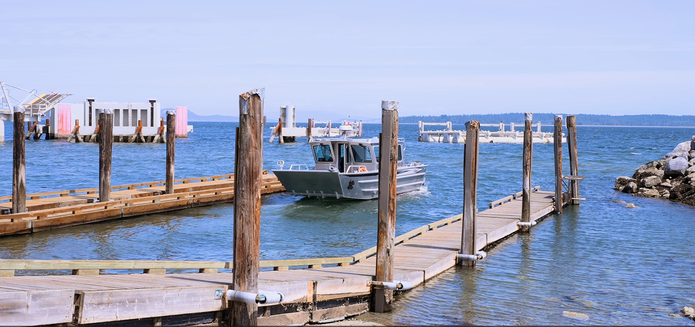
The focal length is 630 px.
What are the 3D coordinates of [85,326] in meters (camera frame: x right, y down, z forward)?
(-2.22, 1.39, 5.34)

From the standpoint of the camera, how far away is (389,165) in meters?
8.23

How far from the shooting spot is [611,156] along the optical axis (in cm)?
5253

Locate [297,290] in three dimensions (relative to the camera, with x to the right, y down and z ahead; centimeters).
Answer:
(-55, 141, 696)

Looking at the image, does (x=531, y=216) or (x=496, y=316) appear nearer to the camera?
(x=496, y=316)

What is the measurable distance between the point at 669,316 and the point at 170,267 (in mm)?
6665

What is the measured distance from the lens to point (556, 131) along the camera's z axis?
19094mm

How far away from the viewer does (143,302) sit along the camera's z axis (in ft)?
18.5

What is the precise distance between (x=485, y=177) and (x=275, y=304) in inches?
1132

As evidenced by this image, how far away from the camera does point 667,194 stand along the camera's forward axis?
22.9 meters

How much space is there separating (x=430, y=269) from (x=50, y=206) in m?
10.5

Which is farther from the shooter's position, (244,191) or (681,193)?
(681,193)

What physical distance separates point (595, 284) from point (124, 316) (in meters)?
7.82

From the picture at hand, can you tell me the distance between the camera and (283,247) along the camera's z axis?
1395 centimetres

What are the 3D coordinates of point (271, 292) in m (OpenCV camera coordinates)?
(-0.78, 1.31, 6.38)

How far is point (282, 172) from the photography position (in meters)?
21.3

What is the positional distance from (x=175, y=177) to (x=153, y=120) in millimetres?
24861

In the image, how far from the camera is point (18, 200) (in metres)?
14.4

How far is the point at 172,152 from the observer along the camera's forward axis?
19.1 m

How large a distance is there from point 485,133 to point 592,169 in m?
33.4

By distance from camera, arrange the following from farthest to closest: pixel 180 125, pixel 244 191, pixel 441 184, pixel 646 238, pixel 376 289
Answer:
1. pixel 180 125
2. pixel 441 184
3. pixel 646 238
4. pixel 376 289
5. pixel 244 191

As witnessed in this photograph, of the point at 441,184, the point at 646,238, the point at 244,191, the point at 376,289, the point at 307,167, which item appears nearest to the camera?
the point at 244,191
